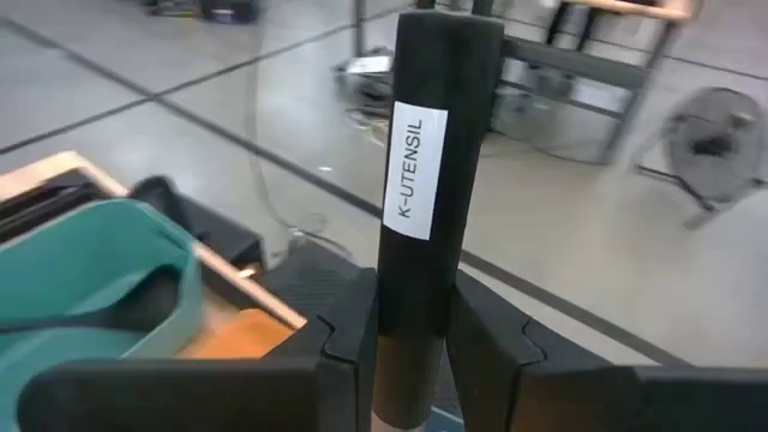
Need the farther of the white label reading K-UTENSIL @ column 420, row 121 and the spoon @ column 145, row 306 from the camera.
The spoon sits farther back.
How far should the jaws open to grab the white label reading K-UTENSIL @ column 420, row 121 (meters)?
Around 0.01 m, I'd say.
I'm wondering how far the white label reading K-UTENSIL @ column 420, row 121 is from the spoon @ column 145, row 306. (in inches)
It's about 20 in.
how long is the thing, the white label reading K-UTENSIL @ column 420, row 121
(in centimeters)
Roughly 3 cm at its longest.
